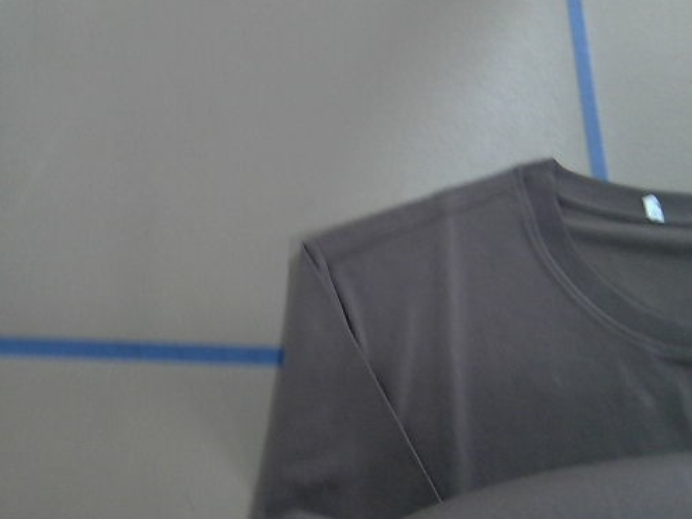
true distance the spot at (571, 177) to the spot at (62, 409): 31.4 cm.
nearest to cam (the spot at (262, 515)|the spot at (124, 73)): The spot at (262, 515).
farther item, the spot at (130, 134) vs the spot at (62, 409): The spot at (130, 134).
